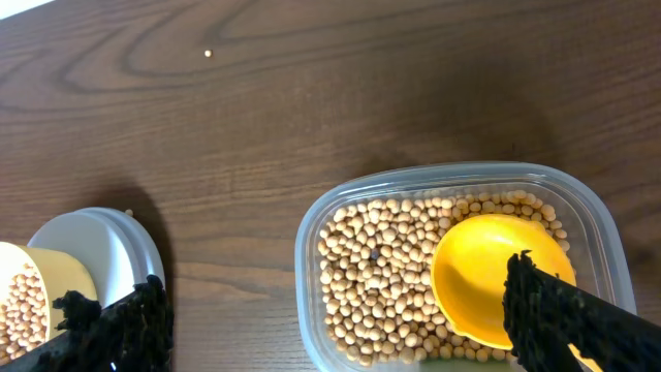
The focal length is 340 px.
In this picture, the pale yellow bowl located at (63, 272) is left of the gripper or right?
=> left
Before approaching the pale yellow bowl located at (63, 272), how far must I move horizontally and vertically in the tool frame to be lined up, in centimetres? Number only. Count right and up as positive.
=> -19.6, -9.0
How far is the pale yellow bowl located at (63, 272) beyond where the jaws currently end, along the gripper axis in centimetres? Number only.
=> 12.3
